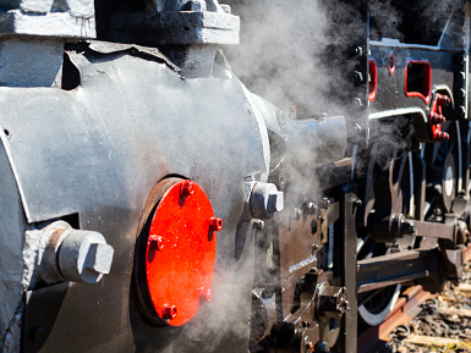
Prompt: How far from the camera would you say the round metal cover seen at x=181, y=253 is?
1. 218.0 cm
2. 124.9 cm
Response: 1

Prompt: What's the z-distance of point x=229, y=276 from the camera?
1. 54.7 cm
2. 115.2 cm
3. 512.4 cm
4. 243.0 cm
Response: 4

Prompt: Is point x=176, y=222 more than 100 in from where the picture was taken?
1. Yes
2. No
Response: 2

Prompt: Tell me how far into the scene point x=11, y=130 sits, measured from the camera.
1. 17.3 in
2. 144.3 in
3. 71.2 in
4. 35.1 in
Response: 3

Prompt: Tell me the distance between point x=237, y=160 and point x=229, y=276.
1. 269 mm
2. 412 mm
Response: 1

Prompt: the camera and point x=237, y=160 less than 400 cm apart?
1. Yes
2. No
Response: 1

